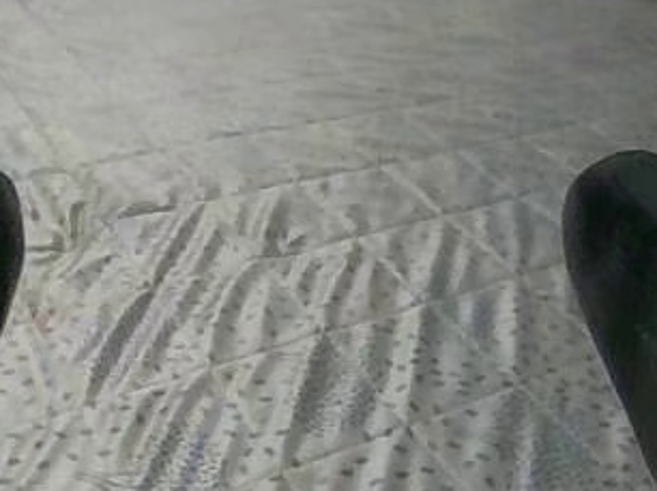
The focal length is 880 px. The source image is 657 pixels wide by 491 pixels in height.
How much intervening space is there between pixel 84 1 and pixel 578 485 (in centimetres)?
84.9

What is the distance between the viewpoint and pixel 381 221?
78.7cm

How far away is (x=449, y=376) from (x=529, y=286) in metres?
0.138

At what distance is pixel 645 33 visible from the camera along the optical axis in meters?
1.231

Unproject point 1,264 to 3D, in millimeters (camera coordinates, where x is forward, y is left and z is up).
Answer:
(96, 37, -2)

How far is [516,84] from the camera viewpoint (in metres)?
1.050

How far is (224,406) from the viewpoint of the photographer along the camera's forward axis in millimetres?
593

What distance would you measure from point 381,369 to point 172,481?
175mm

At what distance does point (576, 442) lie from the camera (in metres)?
0.614

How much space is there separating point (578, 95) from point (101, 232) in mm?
602

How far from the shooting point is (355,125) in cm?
92.1

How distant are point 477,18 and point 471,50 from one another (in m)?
0.116

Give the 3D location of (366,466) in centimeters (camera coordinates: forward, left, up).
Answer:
(57.0, -2.2, -13.8)

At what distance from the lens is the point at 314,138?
0.890 meters

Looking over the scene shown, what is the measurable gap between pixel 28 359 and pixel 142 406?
91mm

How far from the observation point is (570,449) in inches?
24.01

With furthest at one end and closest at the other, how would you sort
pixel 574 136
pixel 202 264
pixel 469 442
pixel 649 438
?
pixel 574 136, pixel 202 264, pixel 469 442, pixel 649 438

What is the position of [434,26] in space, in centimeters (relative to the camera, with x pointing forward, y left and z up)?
(116.6, -14.1, 29.5)

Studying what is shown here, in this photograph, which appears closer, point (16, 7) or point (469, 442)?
point (469, 442)

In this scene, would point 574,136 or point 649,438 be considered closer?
point 649,438

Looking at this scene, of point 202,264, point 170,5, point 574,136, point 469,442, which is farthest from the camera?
point 170,5

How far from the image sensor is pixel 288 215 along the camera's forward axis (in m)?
0.777

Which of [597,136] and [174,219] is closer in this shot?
[174,219]
